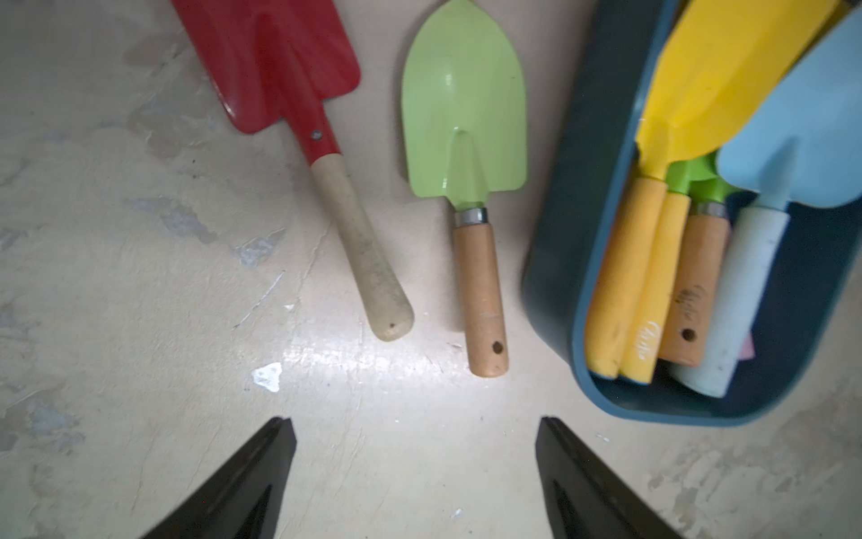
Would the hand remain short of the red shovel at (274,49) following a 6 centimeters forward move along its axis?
yes

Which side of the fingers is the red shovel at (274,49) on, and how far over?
left 7 centimeters

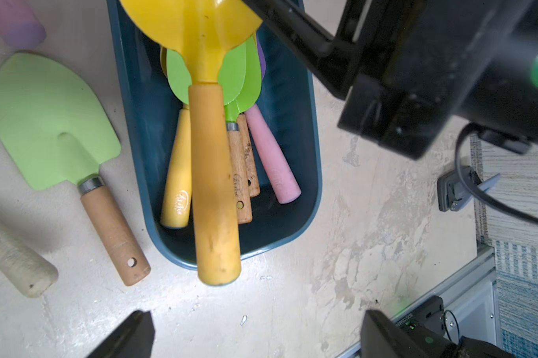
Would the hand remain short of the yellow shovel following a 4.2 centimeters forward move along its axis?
yes

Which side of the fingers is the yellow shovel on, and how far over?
left 3 centimeters

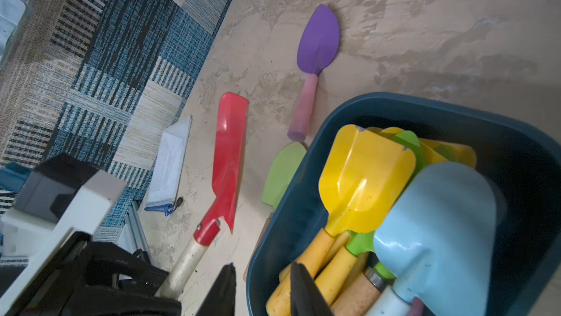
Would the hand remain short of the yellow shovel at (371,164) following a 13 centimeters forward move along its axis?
no

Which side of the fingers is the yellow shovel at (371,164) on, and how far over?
right 10 centimeters

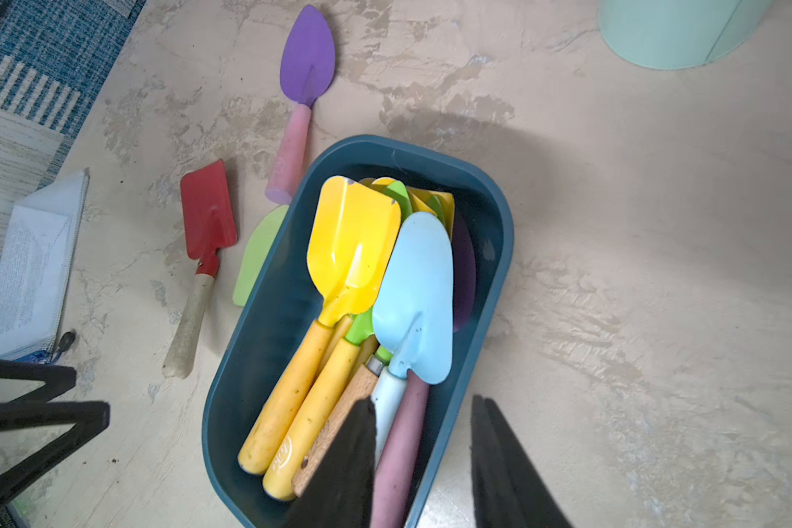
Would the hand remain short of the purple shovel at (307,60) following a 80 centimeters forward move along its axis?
no

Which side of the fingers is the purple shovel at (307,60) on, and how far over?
left 13 centimeters

